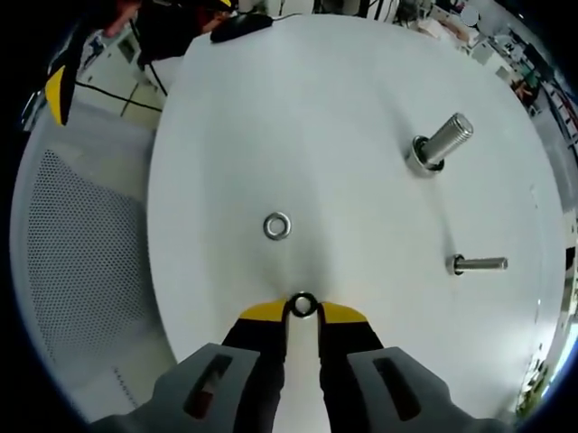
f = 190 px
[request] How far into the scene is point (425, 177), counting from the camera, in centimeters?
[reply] 13.6 cm
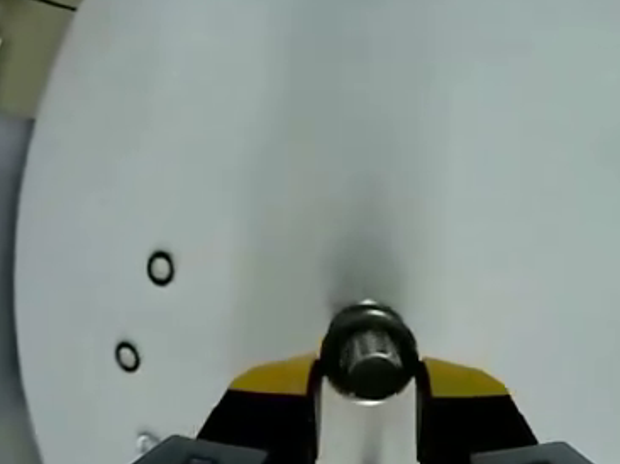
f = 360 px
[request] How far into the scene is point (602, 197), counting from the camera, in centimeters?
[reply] 15.7 cm
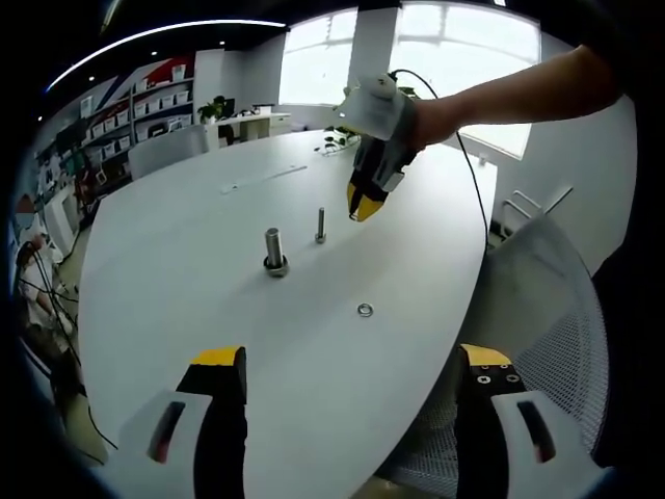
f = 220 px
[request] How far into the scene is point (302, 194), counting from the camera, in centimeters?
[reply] 50.0 cm
